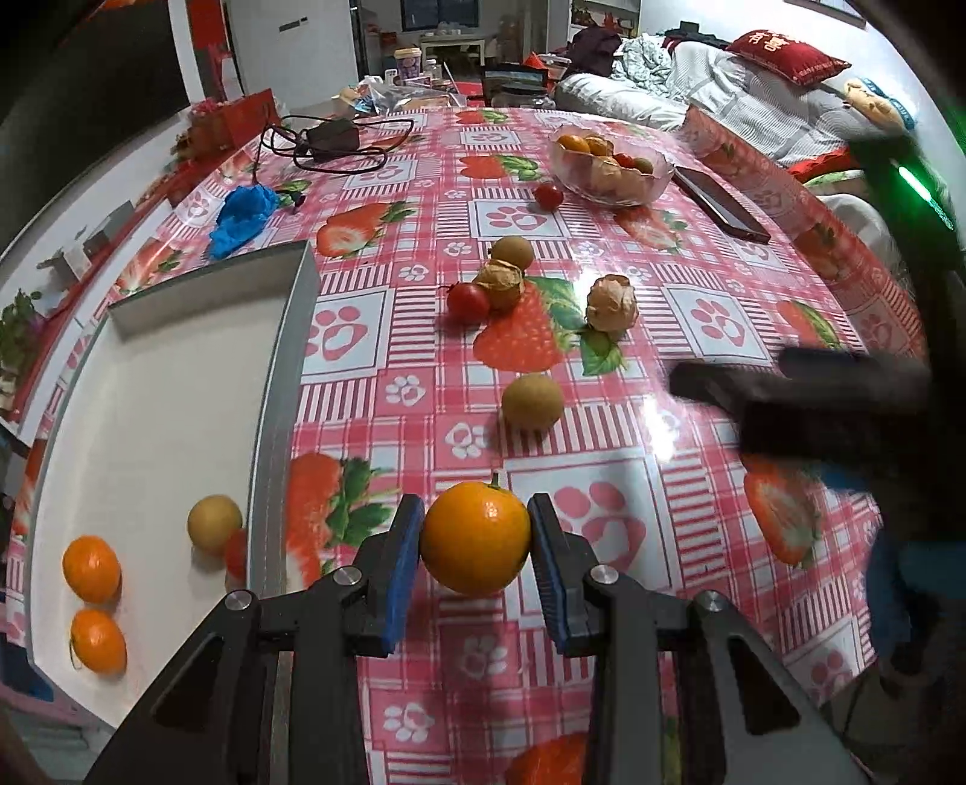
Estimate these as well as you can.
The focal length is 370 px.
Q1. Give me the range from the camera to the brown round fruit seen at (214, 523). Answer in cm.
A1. 12.0 centimeters, roughly.

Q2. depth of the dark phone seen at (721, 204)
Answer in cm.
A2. Its depth is about 30.4 centimeters.

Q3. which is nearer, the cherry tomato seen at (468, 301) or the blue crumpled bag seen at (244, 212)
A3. The cherry tomato is nearer.

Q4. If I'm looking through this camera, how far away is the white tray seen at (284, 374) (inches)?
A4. 6.3 inches from the camera.

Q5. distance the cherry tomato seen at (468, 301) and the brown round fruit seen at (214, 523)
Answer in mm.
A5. About 164 millimeters, straight-line.

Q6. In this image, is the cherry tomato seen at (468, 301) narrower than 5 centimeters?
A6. yes

